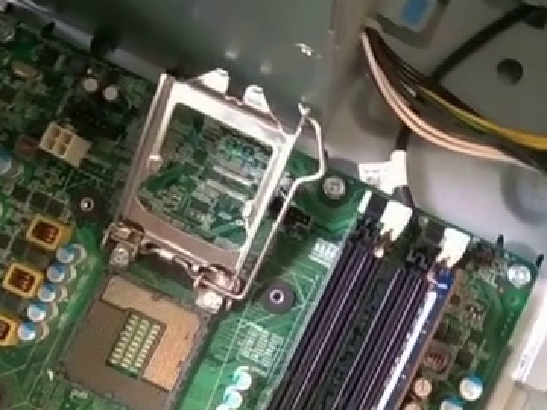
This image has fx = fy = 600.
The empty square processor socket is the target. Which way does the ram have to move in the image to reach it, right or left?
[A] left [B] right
[A] left
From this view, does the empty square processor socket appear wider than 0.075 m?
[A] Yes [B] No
[B] No
